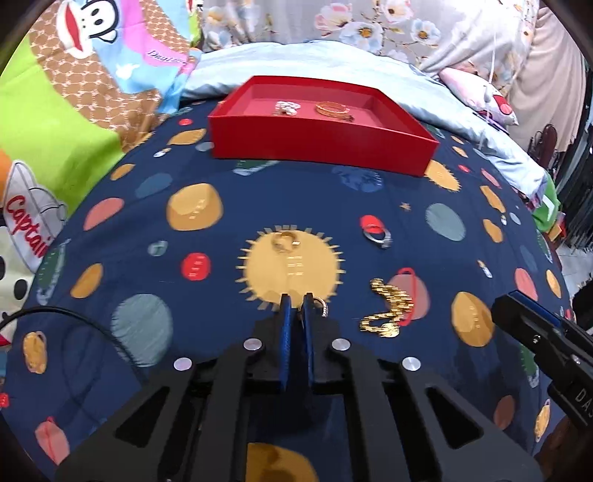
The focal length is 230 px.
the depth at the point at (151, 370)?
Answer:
Maybe 4 inches.
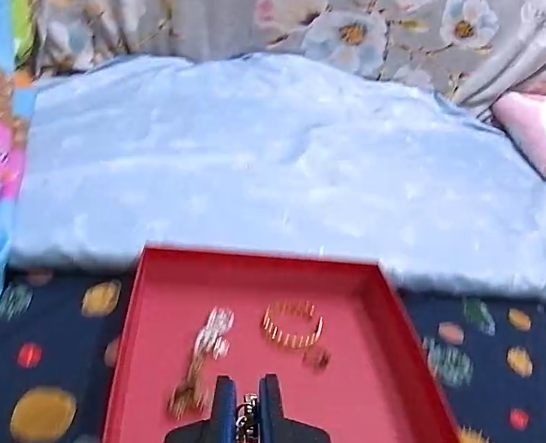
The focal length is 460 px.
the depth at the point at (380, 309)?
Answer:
Maybe 17 inches.
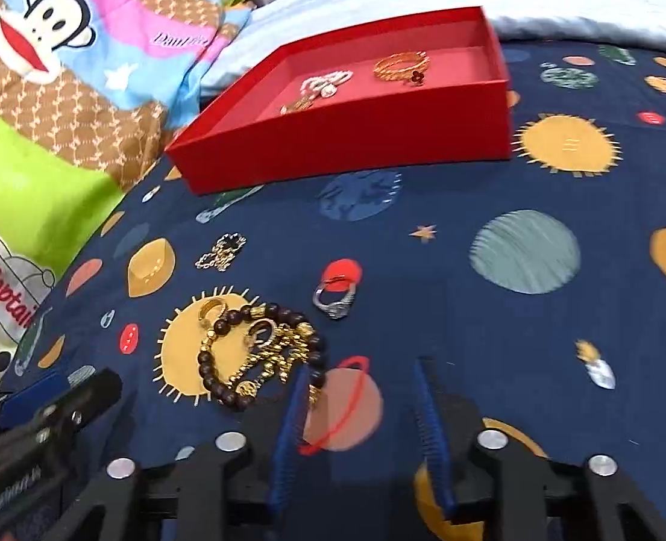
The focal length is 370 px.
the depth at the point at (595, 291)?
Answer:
Maybe 5 inches.
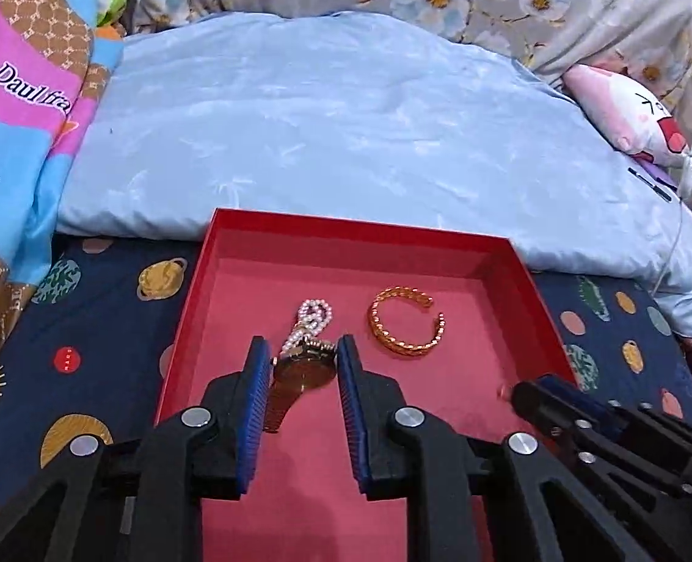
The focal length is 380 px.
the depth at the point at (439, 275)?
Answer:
Maybe 12 inches.
